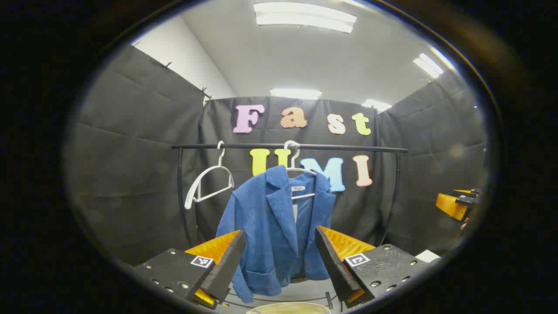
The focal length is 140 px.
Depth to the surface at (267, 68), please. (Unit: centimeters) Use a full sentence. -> The surface at (267, 68) sits 212.5 cm from the camera.
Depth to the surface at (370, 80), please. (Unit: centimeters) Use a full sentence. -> The surface at (370, 80) sits 202.9 cm from the camera.
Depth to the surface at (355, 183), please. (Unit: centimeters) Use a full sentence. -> The surface at (355, 183) sits 102.4 cm from the camera.
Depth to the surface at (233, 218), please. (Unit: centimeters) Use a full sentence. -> The surface at (233, 218) sits 28.4 cm from the camera.
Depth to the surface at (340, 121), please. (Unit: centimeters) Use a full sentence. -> The surface at (340, 121) sits 127.5 cm from the camera.
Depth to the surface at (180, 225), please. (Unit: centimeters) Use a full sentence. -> The surface at (180, 225) sits 80.9 cm from the camera.
